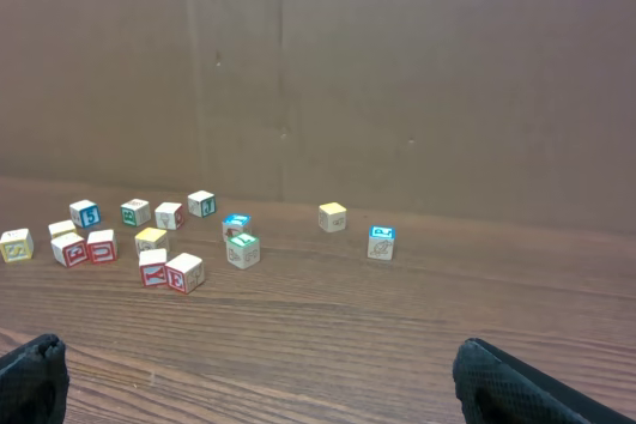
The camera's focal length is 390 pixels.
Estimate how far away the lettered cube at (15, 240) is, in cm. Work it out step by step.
Physical span ≈ 3.8 cm
Edges: (13, 230), (19, 259)
Apparent span = √((19 - 13)² + (259 - 230)²) = 30 px
Depth = focal length × physical span / apparent span = 390 × 3.8 / 30 = 49.4 cm
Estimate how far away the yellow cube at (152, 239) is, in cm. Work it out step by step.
Physical span ≈ 3.7 cm
Edges: (136, 242), (167, 238)
Apparent span = √((167 - 136)² + (242 - 238)²) = 31 px
Depth = focal length × physical span / apparent span = 390 × 3.7 / 31 = 46.5 cm
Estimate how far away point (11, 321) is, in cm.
38.9
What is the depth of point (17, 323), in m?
0.387
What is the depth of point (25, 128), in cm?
77.0
